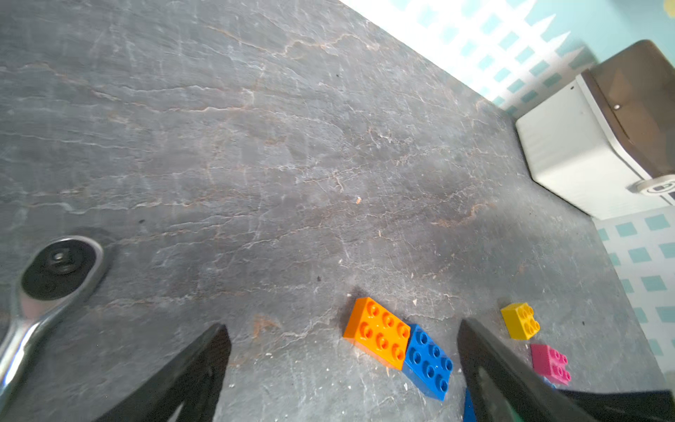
Relative to the camera, point 598,94 sits at a depth of 42.9 centimeters.
Comparing point 574,291 and point 93,320, the more distant object is point 574,291.
The camera depth at point 107,208 is 14.8 centimeters.
The distance of point 574,291 from point 488,377 is about 50.9 centimeters.
Point 488,377 lies at roughly 7.3 centimeters from the camera.
